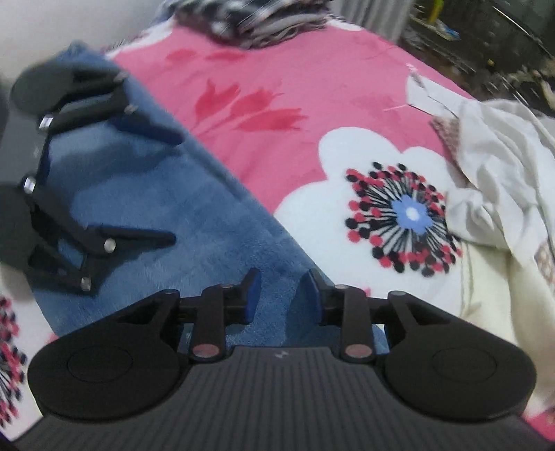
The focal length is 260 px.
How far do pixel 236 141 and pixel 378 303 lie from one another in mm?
192

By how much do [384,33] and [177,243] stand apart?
1.532 meters

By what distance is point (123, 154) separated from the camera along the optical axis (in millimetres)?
189

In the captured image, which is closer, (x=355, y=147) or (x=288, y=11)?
(x=355, y=147)

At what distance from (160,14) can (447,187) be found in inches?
37.72

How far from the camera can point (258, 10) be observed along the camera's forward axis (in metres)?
0.303

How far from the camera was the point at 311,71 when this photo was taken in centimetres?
32.8

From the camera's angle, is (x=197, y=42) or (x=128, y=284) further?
(x=197, y=42)

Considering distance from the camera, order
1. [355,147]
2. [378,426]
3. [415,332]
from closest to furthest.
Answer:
1. [378,426]
2. [415,332]
3. [355,147]

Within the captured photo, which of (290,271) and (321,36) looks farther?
(321,36)

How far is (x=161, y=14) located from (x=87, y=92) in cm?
81.9

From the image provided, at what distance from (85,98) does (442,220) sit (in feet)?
1.036

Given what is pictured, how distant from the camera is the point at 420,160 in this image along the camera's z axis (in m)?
0.264

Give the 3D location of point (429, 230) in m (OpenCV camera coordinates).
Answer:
(0.134, 0.009, 0.211)

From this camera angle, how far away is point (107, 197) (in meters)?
0.168

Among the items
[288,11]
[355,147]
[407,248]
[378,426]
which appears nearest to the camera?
[378,426]

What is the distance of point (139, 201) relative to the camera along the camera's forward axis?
0.565ft

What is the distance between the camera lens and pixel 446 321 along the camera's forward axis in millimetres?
63

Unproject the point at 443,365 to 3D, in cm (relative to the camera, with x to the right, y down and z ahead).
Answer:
(3.6, 3.2, 4.3)

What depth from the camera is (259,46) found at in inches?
13.36

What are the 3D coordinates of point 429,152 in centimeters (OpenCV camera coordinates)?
(18.0, -8.4, 27.5)

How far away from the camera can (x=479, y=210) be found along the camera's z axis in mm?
199

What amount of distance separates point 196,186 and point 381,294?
156 mm
